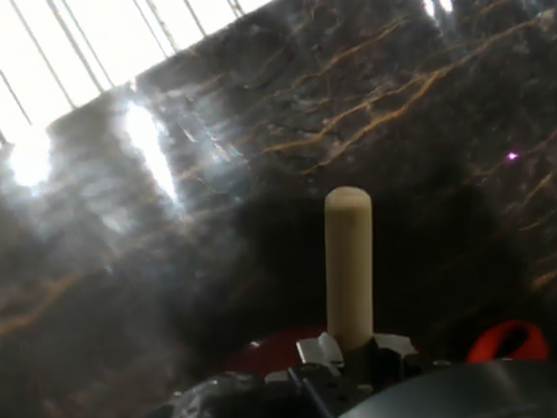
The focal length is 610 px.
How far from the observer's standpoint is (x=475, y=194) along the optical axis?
0.397 meters

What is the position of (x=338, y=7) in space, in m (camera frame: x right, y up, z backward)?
(0.037, 0.124, -0.382)

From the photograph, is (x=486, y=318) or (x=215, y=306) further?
(x=486, y=318)

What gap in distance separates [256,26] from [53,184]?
0.156 m

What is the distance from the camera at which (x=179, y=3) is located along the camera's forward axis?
37.0 centimetres

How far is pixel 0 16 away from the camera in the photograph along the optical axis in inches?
14.02

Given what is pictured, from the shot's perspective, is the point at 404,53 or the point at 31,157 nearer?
the point at 31,157

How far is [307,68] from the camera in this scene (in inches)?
14.95

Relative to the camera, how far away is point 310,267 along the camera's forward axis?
0.384 metres

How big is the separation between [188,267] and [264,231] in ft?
0.169

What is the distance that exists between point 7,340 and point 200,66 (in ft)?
0.662

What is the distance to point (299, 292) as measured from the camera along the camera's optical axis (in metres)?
0.384

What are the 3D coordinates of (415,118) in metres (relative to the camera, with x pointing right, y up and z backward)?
(0.086, 0.057, -0.390)

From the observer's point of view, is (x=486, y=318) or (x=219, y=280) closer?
(x=219, y=280)

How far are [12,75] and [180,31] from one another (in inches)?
4.04

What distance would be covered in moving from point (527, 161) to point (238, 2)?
208mm

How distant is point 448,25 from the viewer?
391 mm

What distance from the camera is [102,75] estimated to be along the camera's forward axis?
0.364 metres

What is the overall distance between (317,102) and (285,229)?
0.266 ft

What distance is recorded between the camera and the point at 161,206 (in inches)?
14.57

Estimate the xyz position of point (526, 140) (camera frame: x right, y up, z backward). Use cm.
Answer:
(15.7, 4.4, -40.0)
